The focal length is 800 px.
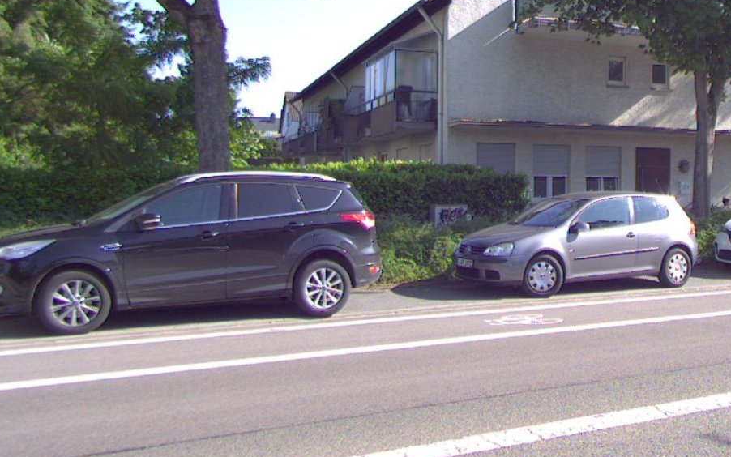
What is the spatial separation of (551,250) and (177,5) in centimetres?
671

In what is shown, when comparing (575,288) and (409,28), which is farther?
(409,28)

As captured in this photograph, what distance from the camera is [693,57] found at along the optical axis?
48.5 ft

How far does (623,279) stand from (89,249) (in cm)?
791

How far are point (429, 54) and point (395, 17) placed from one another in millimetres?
2122

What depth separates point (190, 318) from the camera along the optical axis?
979 cm

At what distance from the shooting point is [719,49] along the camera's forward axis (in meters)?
14.7

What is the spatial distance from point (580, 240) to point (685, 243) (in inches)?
86.5

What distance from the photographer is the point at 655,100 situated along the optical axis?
24.3 metres

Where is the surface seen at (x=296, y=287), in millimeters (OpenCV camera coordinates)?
(-787, 671, 9985)

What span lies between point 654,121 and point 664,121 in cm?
38

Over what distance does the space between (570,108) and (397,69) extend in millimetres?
6656

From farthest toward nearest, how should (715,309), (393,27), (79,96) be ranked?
(393,27), (79,96), (715,309)

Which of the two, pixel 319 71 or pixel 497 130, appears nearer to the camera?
pixel 497 130

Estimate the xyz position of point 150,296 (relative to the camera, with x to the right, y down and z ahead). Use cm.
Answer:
(-232, 72, 949)

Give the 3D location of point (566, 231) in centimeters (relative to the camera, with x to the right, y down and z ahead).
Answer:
(296, 5, 1146)

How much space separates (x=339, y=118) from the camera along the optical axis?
3127 cm

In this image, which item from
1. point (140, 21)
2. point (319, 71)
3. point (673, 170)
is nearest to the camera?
point (140, 21)

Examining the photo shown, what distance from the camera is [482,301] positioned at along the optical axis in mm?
10767

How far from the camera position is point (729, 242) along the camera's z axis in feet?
45.2

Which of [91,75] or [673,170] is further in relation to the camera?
[673,170]

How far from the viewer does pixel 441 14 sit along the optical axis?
22.9 m

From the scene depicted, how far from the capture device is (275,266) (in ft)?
32.5
